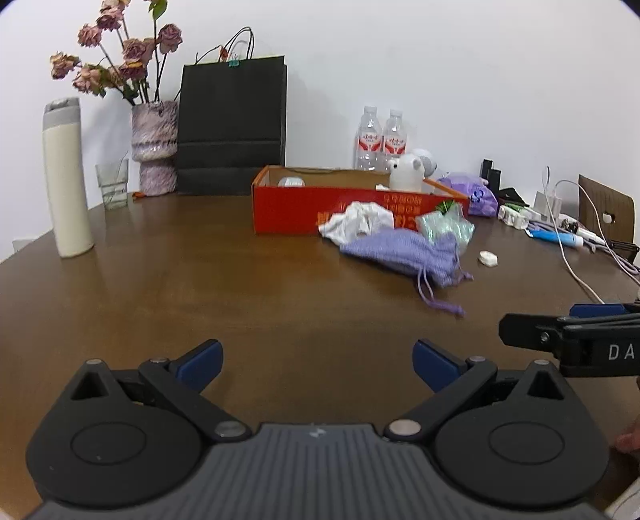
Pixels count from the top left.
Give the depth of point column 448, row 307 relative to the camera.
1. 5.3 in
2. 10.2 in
2
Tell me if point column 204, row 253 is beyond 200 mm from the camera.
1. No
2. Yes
2
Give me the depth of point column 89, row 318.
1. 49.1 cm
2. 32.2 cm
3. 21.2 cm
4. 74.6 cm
3
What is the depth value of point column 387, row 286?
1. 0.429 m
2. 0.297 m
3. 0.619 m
2
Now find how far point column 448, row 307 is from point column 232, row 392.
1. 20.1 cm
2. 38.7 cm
1
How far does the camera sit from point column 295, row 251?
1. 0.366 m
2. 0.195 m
1
